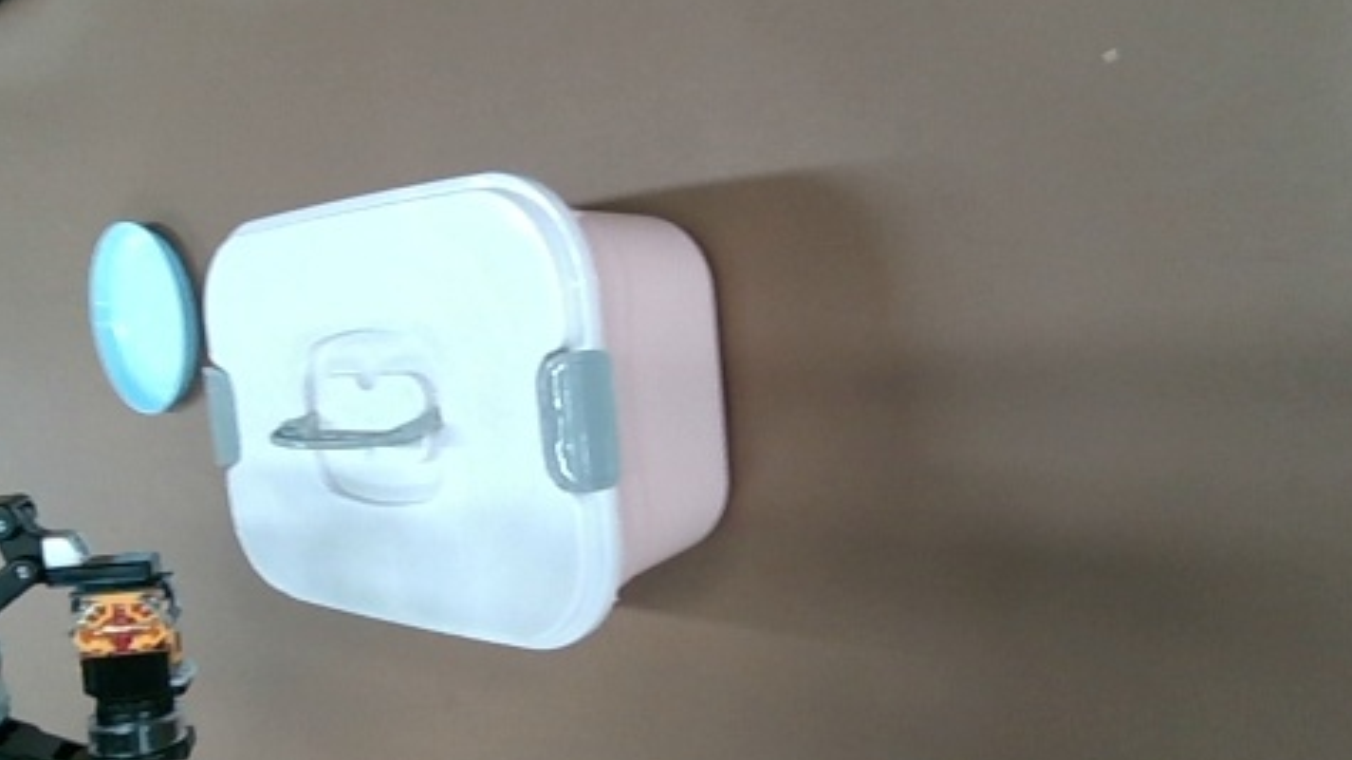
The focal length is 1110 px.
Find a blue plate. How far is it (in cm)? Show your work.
Location: (143, 303)
Edge pixels: (143, 226), (143, 411)
Apparent span = 411 - 226 = 185 px
Actual span ≈ 18.6 cm
Depth = focal length × actual span / apparent span = 1110 × 18.6 / 185 = 111.6 cm
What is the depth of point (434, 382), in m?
0.571
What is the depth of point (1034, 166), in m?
0.505
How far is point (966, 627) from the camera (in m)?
0.565
